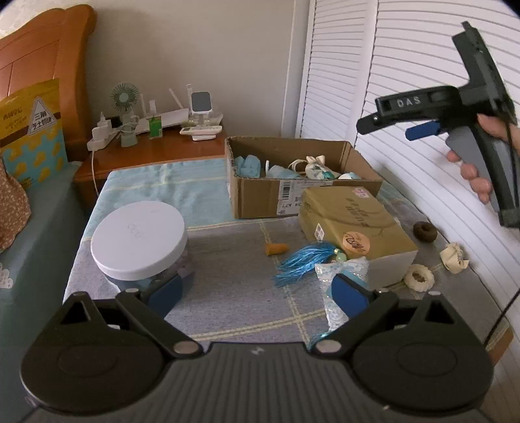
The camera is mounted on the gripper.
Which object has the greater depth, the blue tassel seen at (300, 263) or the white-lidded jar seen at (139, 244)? I think the blue tassel.
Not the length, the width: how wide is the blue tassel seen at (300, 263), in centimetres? It's about 2.7 cm across.
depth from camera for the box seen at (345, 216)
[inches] It's roughly 10.1 in from the lens.
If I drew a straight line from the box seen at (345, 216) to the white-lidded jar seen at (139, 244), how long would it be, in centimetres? About 21.3 cm.
